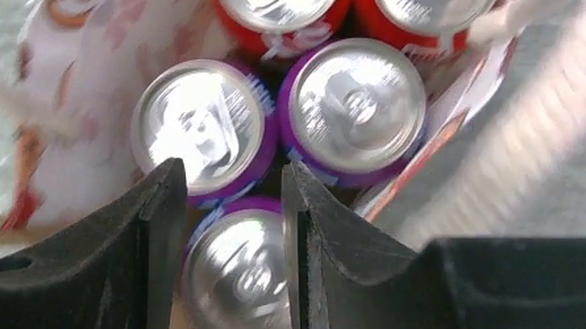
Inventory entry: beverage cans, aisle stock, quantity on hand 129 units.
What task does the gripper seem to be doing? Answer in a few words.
Reaching for a can

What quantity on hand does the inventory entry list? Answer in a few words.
129 units

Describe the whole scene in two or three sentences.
Several drink-style cans, some with purple sides and some with red, sit close together in an open container with pale sides. Two dark gripper fingers reach in from the bottom of the view. The image is blurry, and pale out-of-focus shapes cross its edges.

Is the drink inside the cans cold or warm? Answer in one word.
Unknown

